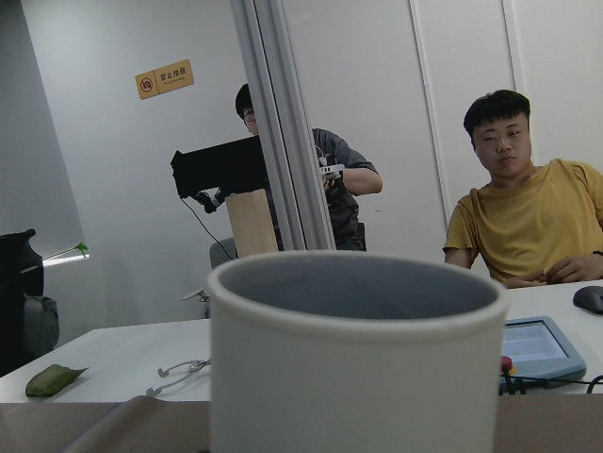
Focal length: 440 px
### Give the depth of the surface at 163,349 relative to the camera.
Around 126.9 cm.

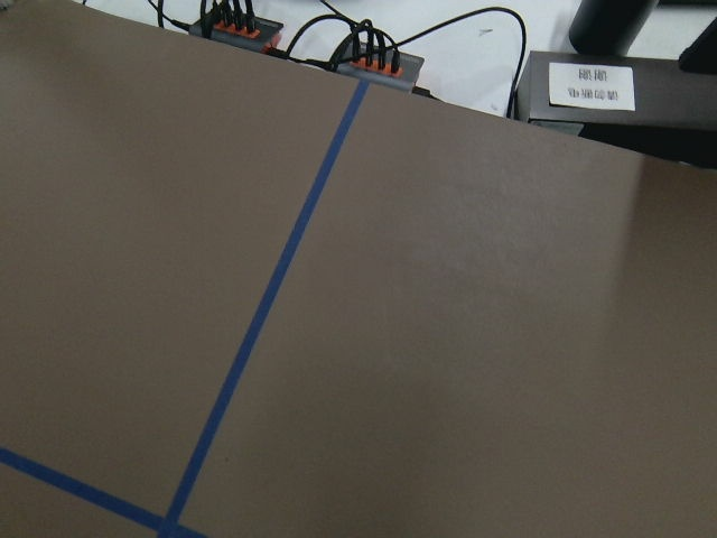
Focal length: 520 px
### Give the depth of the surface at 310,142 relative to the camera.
Around 45.7 cm.

